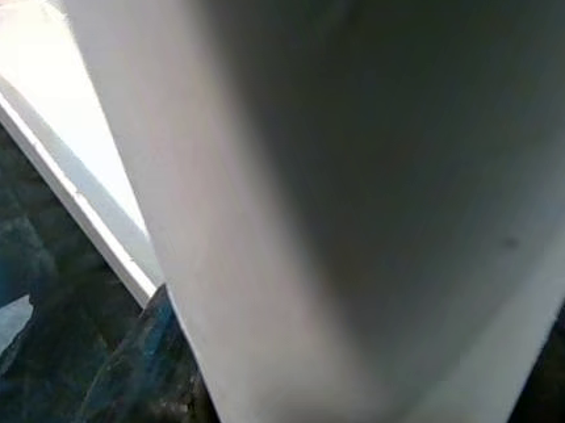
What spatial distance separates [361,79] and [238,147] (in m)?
0.013

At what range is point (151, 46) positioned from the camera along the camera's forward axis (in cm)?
4.7

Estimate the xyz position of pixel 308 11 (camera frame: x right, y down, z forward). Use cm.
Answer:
(0.2, -1.6, 4.1)

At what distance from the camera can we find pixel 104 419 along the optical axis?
0.194ft

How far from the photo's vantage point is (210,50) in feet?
0.146

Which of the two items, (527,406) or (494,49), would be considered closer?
(494,49)

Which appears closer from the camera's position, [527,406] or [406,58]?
[406,58]

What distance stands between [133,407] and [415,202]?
1.48 inches

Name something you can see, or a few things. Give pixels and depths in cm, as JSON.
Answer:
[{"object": "leg", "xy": [372, 178], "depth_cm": 4.9}]

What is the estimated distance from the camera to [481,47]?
42mm

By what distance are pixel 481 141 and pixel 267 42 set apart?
2.1cm

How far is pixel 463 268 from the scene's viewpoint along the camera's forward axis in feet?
0.182

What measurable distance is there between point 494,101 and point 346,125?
0.013m

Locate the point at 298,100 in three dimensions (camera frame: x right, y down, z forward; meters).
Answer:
(0.001, -0.009, 0.045)

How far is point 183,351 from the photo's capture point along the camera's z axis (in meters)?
0.064

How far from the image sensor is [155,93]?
5.0cm

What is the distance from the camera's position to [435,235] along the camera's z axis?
0.053m
